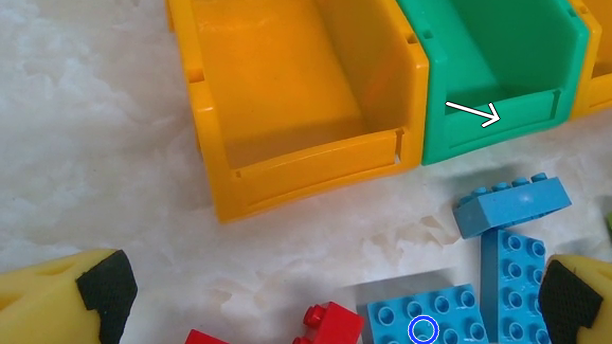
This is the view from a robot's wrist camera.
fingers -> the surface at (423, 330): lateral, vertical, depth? 4.7 centimeters to the right, 12.0 centimeters down, 7.7 centimeters forward
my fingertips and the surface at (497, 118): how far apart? approx. 20.6 centimeters
